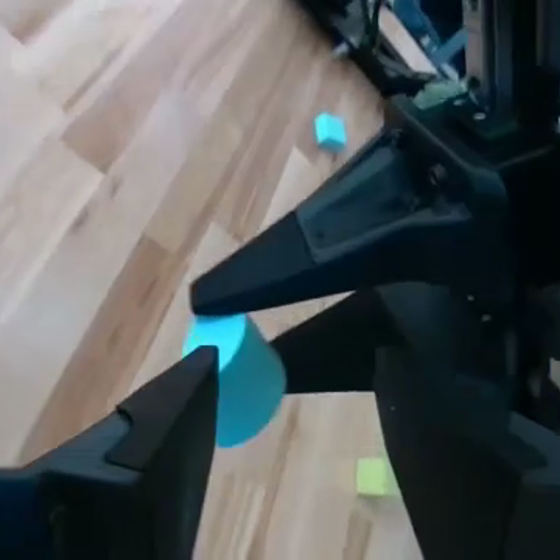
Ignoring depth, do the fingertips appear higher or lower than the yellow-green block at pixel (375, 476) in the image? Higher
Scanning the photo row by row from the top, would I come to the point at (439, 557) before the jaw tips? No
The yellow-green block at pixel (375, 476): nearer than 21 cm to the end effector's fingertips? No
